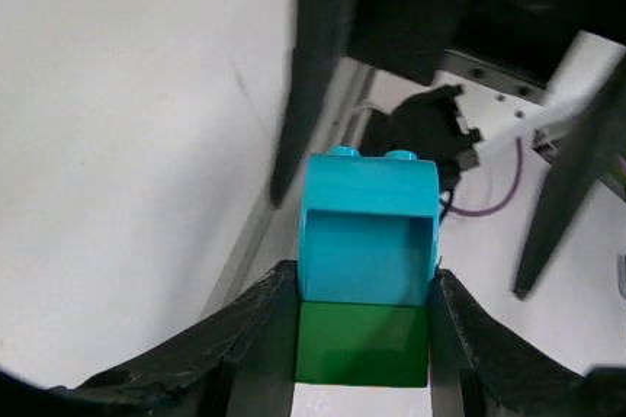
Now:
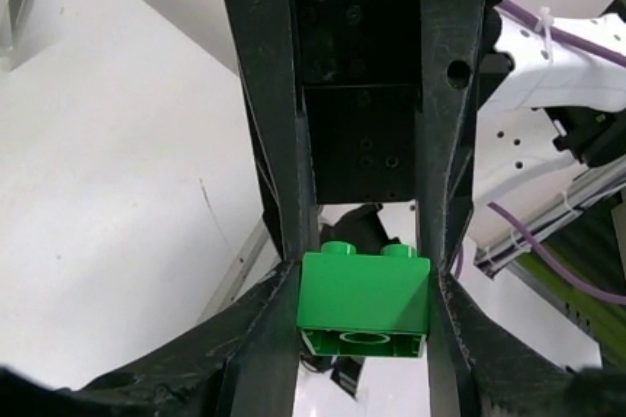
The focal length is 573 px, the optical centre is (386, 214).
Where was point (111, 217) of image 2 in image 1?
[135, 113]
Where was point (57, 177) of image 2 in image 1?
[68, 68]
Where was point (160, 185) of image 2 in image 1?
[187, 72]
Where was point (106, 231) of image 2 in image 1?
[132, 131]
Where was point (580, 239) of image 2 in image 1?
hidden
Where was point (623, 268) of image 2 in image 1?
out of view
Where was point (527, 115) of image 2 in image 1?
out of view
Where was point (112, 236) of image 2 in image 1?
[139, 136]
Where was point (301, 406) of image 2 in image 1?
on the gripper
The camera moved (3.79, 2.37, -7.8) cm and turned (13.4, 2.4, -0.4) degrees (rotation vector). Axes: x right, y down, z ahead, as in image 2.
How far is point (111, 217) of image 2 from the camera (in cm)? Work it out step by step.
Match in image 1: (135, 113)
Lens distortion: small
Corrected for the turn = (135, 113) rotated by (-13.4, -2.4, 0.4) degrees = (110, 246)
Parallax in y = 246 - 217 = 29 px
Pixels from centre = 246 - 214 = 32 px
Depth = (focal length * move down - pixels from centre * move ahead) / parallax = (573 * 2.37 - 32 * (-7.8)) / 29 = (1358.01 - (-249.6)) / 29 = 1607.61 / 29 = 55.4 cm
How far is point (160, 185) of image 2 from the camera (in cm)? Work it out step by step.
Match in image 1: (187, 72)
Lens distortion: small
Corrected for the turn = (187, 72) rotated by (-13.4, -2.4, 0.4) degrees = (167, 206)
Parallax in y = 206 - 185 = 21 px
Pixels from centre = 206 - 214 = -8 px
Depth = (focal length * move down - pixels from centre * move ahead) / parallax = (573 * 2.37 - (-8) * (-7.8)) / 21 = (1358.01 - 62.4) / 21 = 1295.61 / 21 = 61.7 cm
